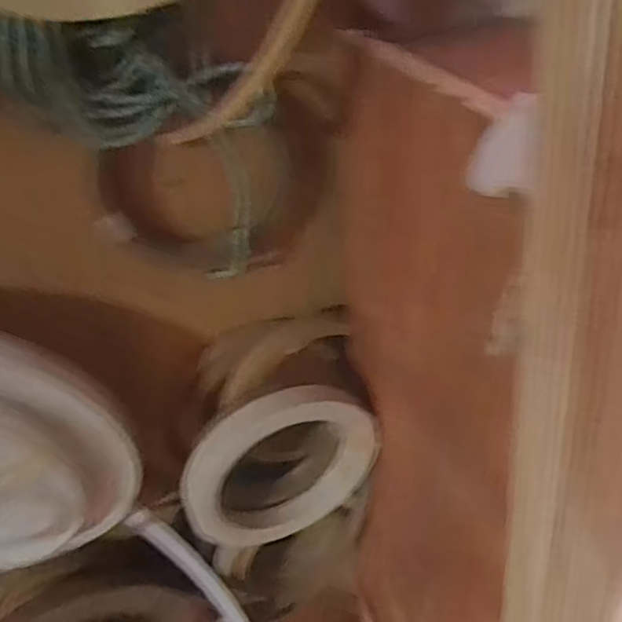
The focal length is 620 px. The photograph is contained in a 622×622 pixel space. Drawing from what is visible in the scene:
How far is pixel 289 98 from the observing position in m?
0.476

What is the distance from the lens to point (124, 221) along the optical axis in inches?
18.20

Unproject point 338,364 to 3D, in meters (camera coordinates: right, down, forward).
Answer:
(0.028, 0.055, 0.626)

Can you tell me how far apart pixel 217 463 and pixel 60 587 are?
0.305m

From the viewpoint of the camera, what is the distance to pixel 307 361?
600mm

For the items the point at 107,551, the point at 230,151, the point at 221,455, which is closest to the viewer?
the point at 230,151

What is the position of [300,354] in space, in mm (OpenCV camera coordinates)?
(-10, 42, 591)

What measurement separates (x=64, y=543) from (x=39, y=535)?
0.049 meters

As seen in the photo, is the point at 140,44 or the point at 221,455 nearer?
the point at 140,44

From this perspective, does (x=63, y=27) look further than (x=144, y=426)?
No

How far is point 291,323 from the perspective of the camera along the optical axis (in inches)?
22.71

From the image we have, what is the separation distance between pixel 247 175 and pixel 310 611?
905 mm

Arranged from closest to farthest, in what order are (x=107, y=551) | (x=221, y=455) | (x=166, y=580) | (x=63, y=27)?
(x=63, y=27), (x=221, y=455), (x=107, y=551), (x=166, y=580)

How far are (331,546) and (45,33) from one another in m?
0.634

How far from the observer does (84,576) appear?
71.7 cm

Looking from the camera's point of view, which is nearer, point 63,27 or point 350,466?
point 63,27

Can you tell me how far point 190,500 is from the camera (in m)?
0.562

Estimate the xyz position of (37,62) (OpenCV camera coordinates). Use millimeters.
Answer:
(-155, -141, 350)

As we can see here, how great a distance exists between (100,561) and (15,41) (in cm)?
60.6

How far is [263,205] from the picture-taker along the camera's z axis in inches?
19.26

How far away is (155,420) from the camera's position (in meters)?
0.683

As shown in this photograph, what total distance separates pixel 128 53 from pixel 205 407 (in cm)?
34.2

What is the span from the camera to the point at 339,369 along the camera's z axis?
628 millimetres
